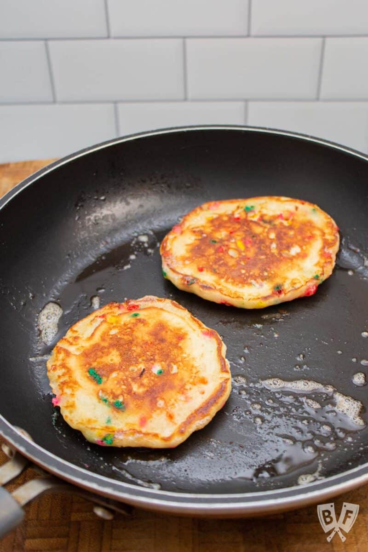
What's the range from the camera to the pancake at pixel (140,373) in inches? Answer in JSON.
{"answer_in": 20.3}
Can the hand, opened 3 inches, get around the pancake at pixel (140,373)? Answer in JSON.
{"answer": false}
